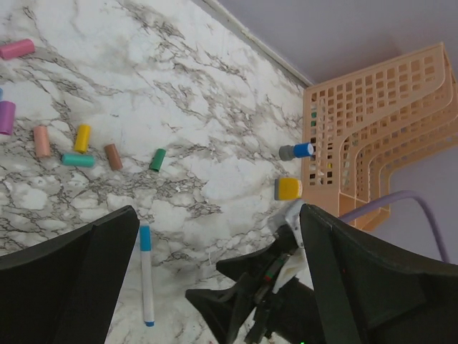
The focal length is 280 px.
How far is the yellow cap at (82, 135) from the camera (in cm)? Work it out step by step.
Actual size ≈ 3.2 cm
Edge pixels: (80, 152), (85, 124)
Size in pixels = √((85 − 80)² + (152 − 124)²) = 28 px
Depth = focal length × actual size ÷ size in pixels = 280 × 3.2 ÷ 28 = 32.0 cm
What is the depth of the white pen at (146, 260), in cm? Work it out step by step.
Actual size ≈ 12.4 cm
Edge pixels: (145, 225), (149, 326)
Size in pixels = √((149 − 145)² + (326 − 225)²) = 101 px
Depth = focal length × actual size ÷ size in pixels = 280 × 12.4 ÷ 101 = 34.4 cm
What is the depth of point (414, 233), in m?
0.751
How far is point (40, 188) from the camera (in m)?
0.281
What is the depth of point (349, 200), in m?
0.609
